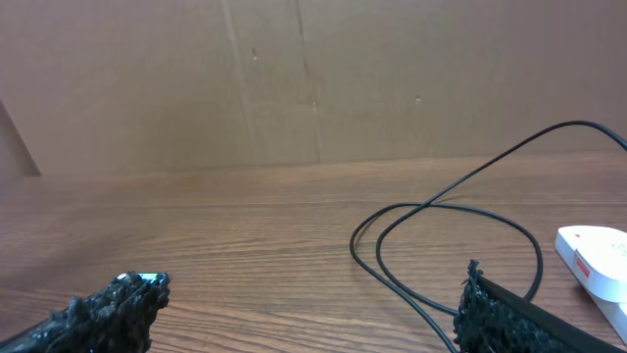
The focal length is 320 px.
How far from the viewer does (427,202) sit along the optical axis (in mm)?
458

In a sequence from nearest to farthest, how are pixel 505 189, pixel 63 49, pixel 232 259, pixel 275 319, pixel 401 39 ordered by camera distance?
pixel 275 319, pixel 232 259, pixel 505 189, pixel 401 39, pixel 63 49

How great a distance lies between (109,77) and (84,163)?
10.56 inches

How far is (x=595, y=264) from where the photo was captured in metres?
0.25

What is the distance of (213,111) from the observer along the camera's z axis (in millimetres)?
674

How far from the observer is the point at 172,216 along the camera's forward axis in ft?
1.81

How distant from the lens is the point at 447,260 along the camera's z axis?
0.35 m

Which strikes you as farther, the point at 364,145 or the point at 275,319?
the point at 364,145

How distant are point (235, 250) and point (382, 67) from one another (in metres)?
0.39

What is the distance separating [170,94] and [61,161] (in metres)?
0.43

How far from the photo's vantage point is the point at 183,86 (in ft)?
2.19

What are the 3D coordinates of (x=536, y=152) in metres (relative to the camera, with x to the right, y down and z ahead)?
(0.393, -0.039, 0.548)

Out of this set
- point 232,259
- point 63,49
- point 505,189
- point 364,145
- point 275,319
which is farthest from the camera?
point 63,49

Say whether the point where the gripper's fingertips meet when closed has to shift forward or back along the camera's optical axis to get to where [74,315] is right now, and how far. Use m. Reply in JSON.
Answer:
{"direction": "back", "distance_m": 0.029}

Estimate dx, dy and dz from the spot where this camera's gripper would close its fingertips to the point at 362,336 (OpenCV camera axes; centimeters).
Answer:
(4.7, 11.1, 19.1)

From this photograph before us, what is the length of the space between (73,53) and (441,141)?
802 mm

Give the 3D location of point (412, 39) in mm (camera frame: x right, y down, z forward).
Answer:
(170, -225, 527)

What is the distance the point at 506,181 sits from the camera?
481 mm

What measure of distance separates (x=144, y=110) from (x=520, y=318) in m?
0.79

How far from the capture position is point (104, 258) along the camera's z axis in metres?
0.47

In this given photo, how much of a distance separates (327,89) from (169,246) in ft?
1.25

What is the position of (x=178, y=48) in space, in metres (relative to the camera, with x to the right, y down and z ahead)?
(-0.265, -0.254, 0.634)

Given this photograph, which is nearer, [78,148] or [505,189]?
[505,189]

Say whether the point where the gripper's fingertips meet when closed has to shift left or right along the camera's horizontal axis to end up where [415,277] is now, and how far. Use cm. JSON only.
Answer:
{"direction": "right", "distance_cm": 11.3}

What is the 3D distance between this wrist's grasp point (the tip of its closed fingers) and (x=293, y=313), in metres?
0.25

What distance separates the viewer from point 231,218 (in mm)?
516
